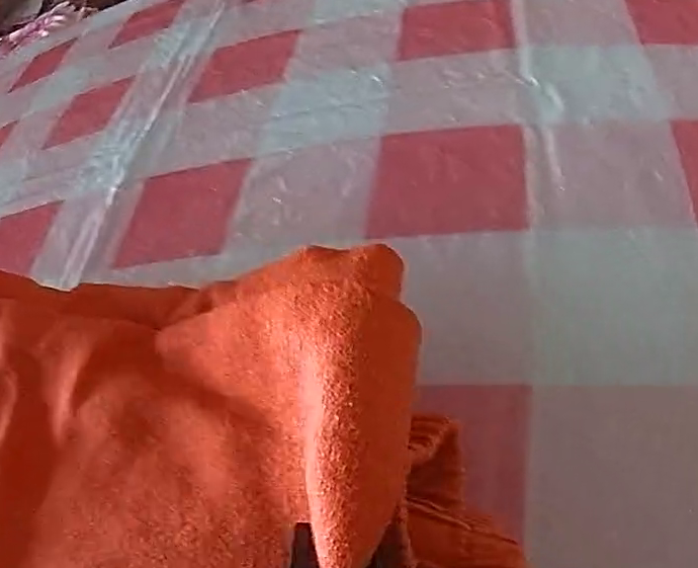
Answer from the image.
Calculate the distance from the surface at (652, 291) to the surface at (549, 196). Give it in cm. A rough figure will do.
5 centimeters

Calculate the distance from the surface at (527, 564) to the surface at (106, 25). Give it in cm. A rough figure will do.
49 centimeters

Calculate the distance from the surface at (288, 488) to the surface at (147, 23). Give it in cm. A rough figure will do.
40 centimeters

am i right that the surface at (527, 564) is further from camera than the surface at (106, 25)
No

Is the surface at (549, 196) or is the surface at (652, 291) the farther one from the camera?
The surface at (549, 196)

